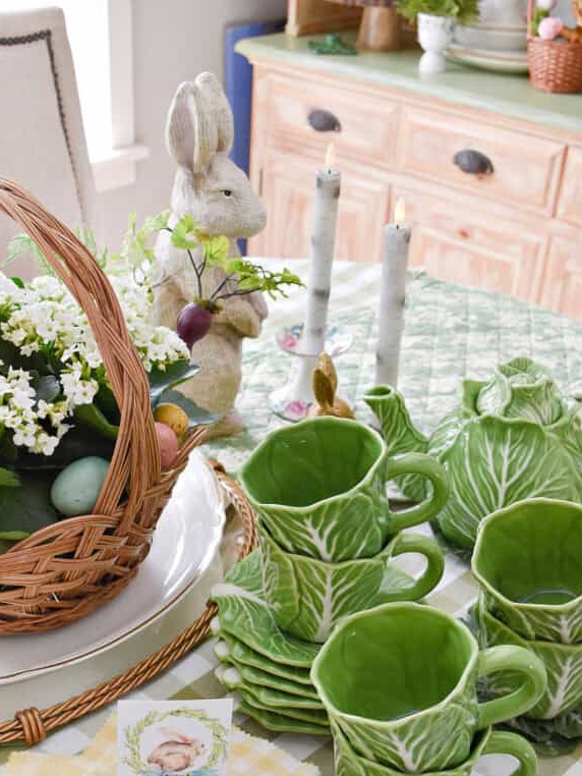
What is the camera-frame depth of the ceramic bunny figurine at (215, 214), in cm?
104.1
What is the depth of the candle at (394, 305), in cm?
97.4
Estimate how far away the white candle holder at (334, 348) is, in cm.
114.7
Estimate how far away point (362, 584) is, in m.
0.700
